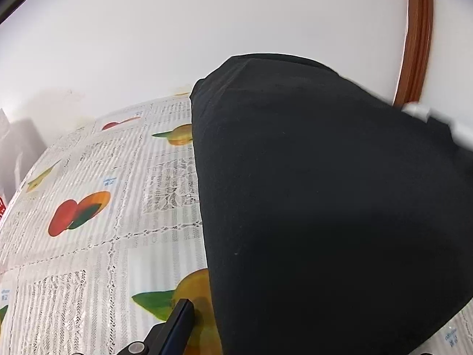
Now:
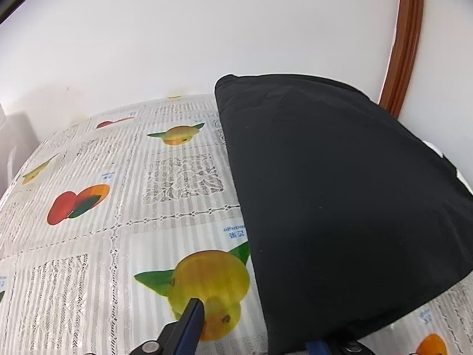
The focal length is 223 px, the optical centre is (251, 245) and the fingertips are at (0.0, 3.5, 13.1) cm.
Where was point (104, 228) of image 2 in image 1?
[103, 241]
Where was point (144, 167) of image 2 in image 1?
[147, 171]
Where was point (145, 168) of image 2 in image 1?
[148, 172]
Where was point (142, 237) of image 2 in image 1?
[142, 252]
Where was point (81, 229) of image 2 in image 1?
[81, 241]
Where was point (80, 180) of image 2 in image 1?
[82, 187]
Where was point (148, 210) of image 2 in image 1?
[148, 220]
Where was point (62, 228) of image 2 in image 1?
[63, 240]
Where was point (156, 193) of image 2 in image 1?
[158, 200]
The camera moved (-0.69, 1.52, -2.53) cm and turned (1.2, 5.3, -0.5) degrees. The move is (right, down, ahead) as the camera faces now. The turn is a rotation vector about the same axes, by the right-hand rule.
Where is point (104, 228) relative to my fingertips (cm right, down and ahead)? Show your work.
In image 1: (103, 241)
Lens distortion: large, but it has little effect on this depth
Without the rotation = (103, 241) rotated by (-1.2, -5.3, 0.5) degrees = (71, 244)
Shift in x = 71 - 104 = -33 px
Pixels from centre = 71 - 251 = -180 px
Depth = (focal length · move right - pixels from centre · move ahead) / shift = (223 · (-0.69) - (-180) · (-2.53)) / (-33) = (-153.87 - 455.4) / (-33) = -609.27 / (-33) = 18.5 cm
Right of the camera ≈ -14.5 cm
Down from the camera ≈ -1.7 cm
Offset = (right, down, depth) - fingertips = (-14.5, -1.7, 18.5) - (0.0, 3.5, 13.1) = (-14.5, -5.2, 5.4) cm
Is that point where the fingertips would close? no
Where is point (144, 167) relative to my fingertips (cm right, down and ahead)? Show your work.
In image 1: (147, 171)
Lens distortion: too large to triangulate
Depth ≈ 24.0 cm
Right of the camera ≈ -13.2 cm
Down from the camera ≈ -9.6 cm
Offset = (right, down, depth) - fingertips = (-13.2, -9.6, 24.0) - (0.0, 3.5, 13.1) = (-13.2, -13.1, 10.9) cm
Is that point where the fingertips would close? no
